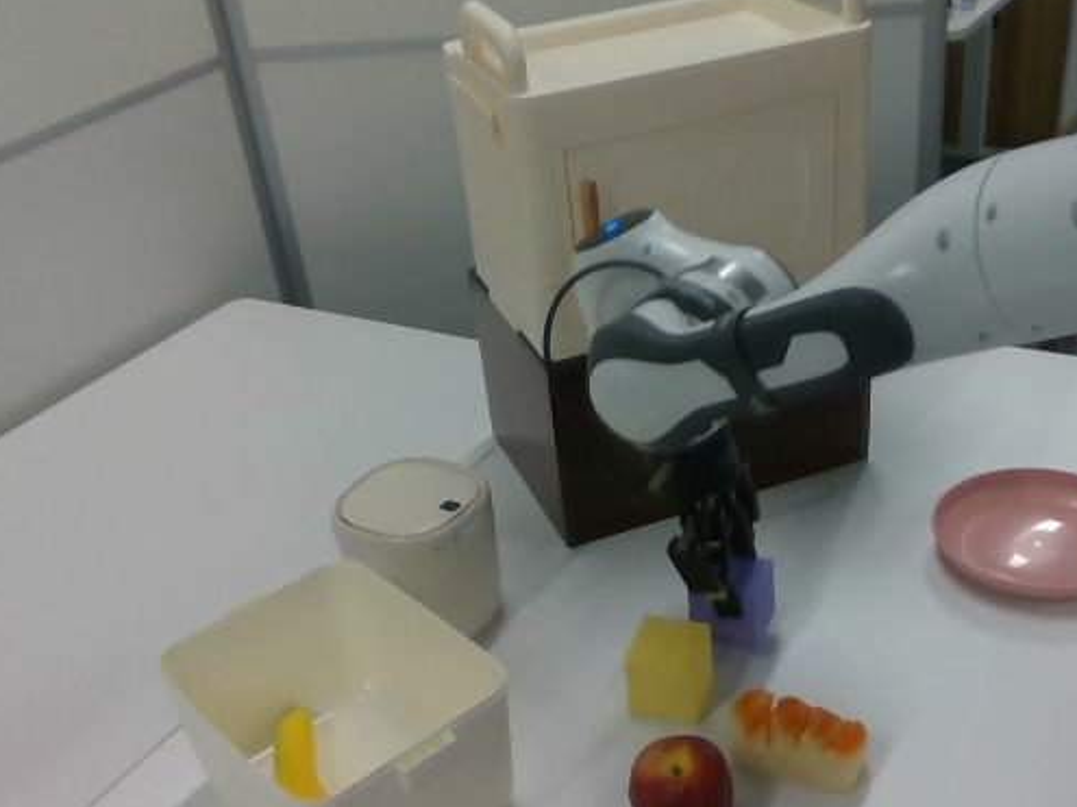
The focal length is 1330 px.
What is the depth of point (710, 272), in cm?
92.9
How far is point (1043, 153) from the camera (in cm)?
71.6
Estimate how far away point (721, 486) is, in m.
1.07
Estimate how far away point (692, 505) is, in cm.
107.1
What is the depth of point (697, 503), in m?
1.07
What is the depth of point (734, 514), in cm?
112.7
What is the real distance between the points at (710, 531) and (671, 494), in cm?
4.6
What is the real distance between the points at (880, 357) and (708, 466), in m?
0.30
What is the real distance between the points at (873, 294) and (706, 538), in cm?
37.0
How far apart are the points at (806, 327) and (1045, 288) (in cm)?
14.0
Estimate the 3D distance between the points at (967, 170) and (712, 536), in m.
0.42
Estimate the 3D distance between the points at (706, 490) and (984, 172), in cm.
39.3
